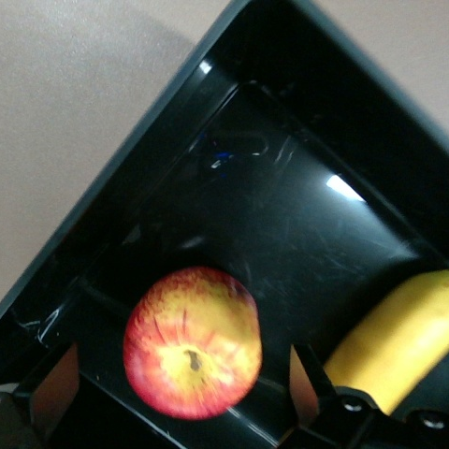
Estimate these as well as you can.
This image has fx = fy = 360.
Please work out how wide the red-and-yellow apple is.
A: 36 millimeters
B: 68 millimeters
B
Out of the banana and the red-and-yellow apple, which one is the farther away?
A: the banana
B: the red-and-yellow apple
A
